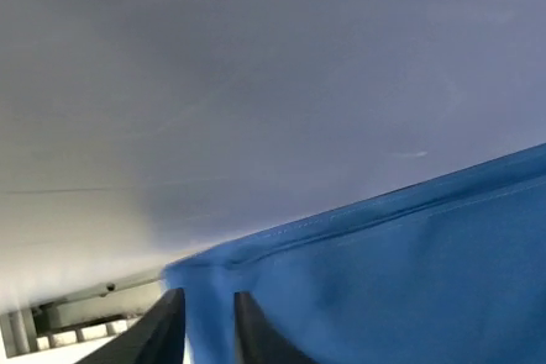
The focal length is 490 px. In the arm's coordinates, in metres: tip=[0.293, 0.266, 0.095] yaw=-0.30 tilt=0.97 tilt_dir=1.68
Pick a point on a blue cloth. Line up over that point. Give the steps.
Blue cloth: pixel (478, 277)
Where the gripper would land: (325, 276)
Error right in the image ≈ 0.067 m
Error up in the image ≈ 0.004 m
Image right, in the arm's axes = (cos(yaw), sin(yaw)) = (cos(-0.30), sin(-0.30)) = (0.955, -0.296)
Image up, in the arm's axes = (-sin(yaw), cos(yaw)) = (0.296, 0.955)
Move = error right × image right + error up × image up = 0.067 × (0.955, -0.296) + 0.004 × (0.296, 0.955) = (0.065, -0.016) m
Goal = tip + move = (0.293, 0.266) + (0.065, -0.016) = (0.358, 0.250) m
Length of the move = √(0.065² + (-0.016)²) = 0.067 m
Already lined up (within 0.02 m)? 0.067 ≥ 0.02, so no
